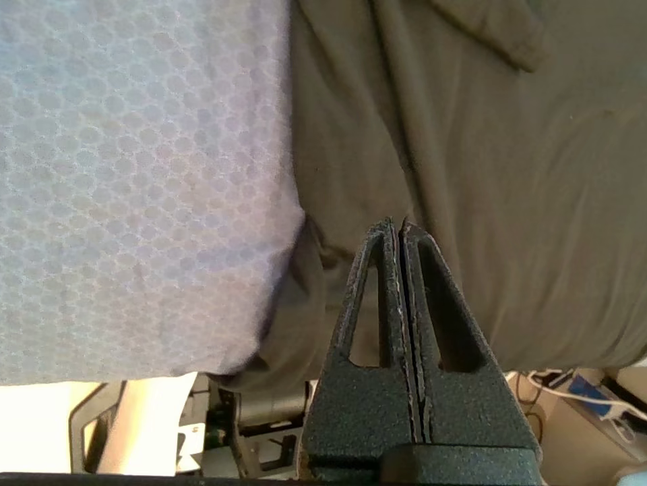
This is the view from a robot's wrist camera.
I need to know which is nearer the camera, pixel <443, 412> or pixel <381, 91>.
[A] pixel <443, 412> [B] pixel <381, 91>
[A] pixel <443, 412>
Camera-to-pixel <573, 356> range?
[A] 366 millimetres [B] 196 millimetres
[A] 366 millimetres
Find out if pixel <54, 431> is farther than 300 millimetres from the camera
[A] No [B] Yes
[B] Yes
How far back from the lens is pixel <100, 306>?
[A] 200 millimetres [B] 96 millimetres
[A] 200 millimetres
